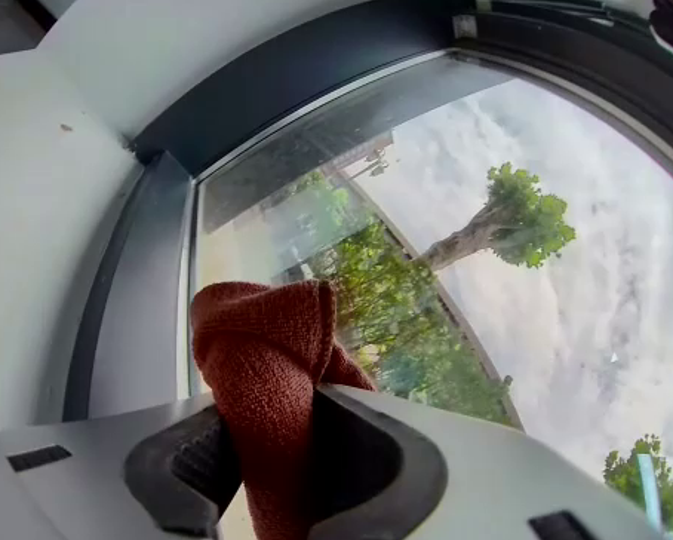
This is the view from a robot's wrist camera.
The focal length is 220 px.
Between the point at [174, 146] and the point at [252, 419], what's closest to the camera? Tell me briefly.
Closer: the point at [252, 419]
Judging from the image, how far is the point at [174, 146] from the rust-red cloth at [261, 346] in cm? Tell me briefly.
About 37.9 centimeters apart.
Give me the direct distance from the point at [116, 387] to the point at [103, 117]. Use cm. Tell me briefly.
About 42.2 centimeters apart.
